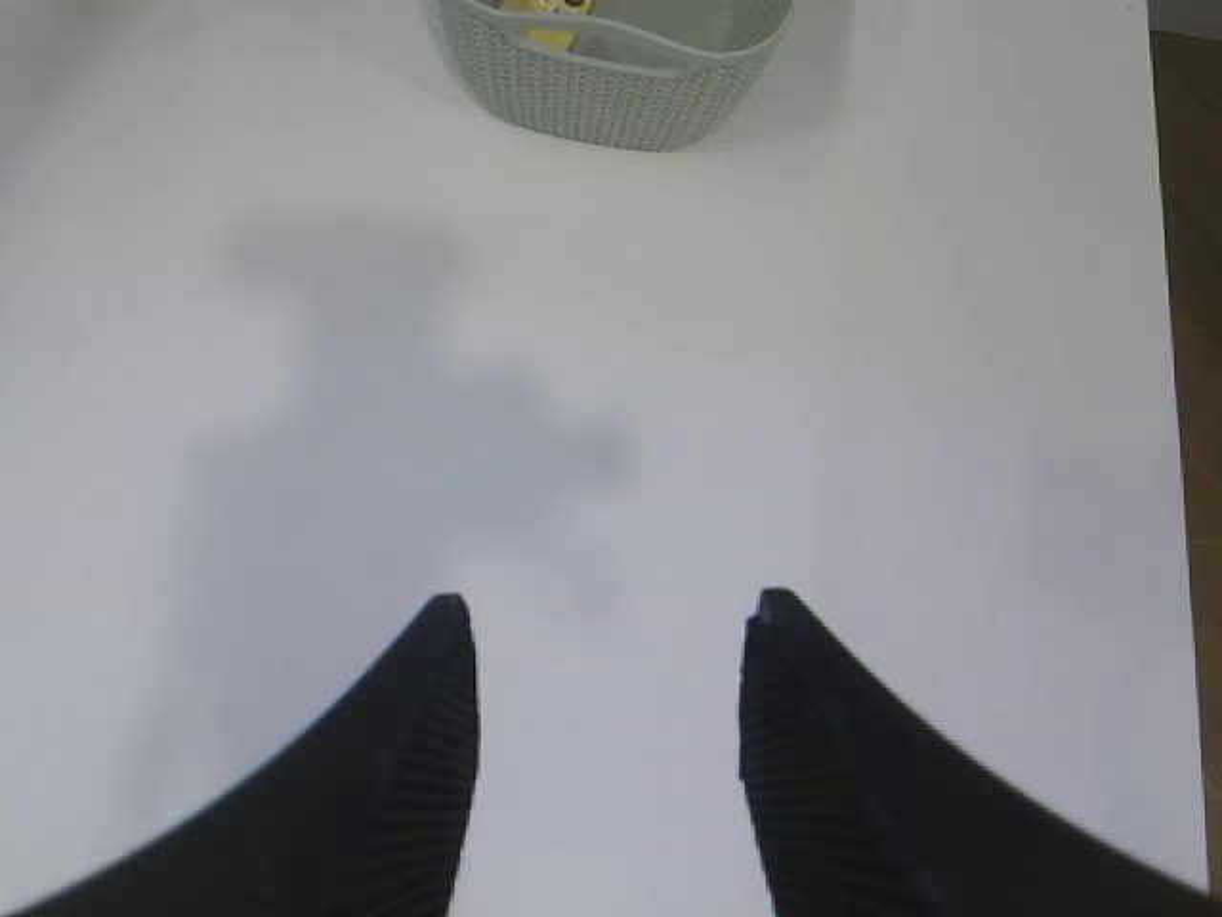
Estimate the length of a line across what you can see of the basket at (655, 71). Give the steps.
True size ~ 13.0 cm
Opposite edges: (463, 75), (757, 75)
Size in the image = 757 - 463 = 294 px
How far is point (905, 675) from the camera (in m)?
0.40
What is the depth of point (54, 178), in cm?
41.6
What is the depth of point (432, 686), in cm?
9.1
